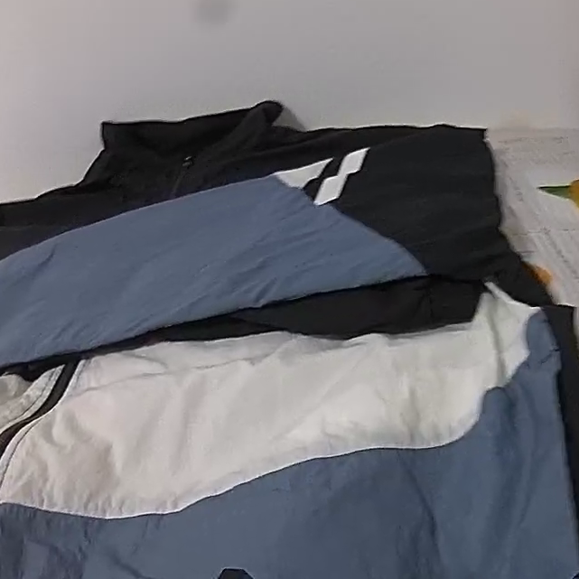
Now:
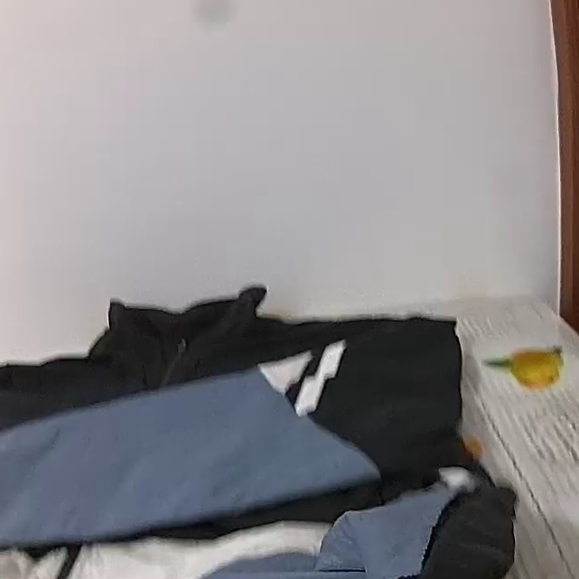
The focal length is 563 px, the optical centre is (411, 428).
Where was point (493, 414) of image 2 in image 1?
[558, 242]
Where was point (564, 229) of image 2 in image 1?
out of view
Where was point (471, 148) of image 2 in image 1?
out of view
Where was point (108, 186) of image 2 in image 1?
[109, 4]
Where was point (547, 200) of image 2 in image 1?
out of view
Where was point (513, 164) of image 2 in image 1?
out of view
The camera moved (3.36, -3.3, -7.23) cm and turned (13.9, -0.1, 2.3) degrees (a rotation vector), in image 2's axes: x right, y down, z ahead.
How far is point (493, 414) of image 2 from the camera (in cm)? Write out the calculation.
In image 1: (558, 242)
Lens distortion: too large to triangulate
Depth by eye ≈ 47.7 cm
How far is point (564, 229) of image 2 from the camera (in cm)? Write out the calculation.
In image 1: out of view, so can't triangulate
Depth by eye ≈ 70.0 cm
